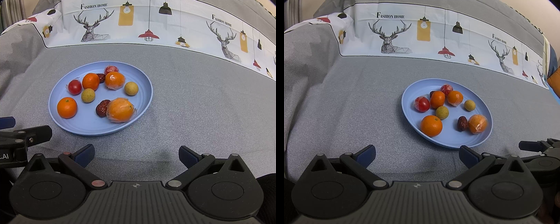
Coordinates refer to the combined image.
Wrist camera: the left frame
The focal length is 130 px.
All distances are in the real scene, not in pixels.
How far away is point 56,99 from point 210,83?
1.204 feet

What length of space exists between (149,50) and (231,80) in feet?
0.936

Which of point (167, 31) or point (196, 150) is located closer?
point (196, 150)

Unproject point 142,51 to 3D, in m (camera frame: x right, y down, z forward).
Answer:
(0.015, -0.192, 0.381)

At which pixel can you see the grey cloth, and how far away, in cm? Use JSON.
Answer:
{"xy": [198, 103], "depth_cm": 24.9}

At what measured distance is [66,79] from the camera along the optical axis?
0.818 feet

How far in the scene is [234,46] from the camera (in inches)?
17.86

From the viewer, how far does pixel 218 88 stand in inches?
11.45

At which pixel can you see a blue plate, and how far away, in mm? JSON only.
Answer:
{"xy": [82, 126], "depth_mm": 198}

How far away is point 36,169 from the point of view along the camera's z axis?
0.063 metres

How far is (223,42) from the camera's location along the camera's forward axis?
0.454 meters

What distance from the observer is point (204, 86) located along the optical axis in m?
0.290

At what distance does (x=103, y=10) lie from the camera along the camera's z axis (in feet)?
1.415

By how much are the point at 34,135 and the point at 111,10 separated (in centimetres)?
57.5

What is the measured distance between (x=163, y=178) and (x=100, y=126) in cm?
12.3

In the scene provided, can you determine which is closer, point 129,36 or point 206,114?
point 206,114

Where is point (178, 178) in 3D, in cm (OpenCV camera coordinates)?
(2.2, 3.6, 6.0)

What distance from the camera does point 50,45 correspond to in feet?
1.332
